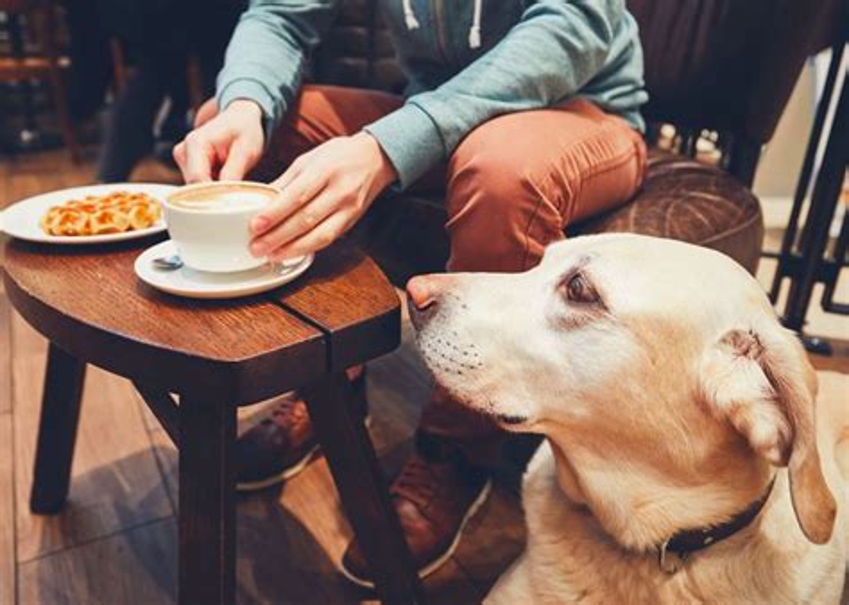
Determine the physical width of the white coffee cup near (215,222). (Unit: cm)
roughly 9.9 cm
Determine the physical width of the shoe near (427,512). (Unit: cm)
roughly 10.4 cm
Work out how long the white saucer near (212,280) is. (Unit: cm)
roughly 14.3 cm
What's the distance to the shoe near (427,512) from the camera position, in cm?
roughly 129.9 cm
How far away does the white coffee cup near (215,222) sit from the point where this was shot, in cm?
roughly 94.6 cm
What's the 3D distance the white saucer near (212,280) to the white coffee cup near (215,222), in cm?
roughly 6.3 cm
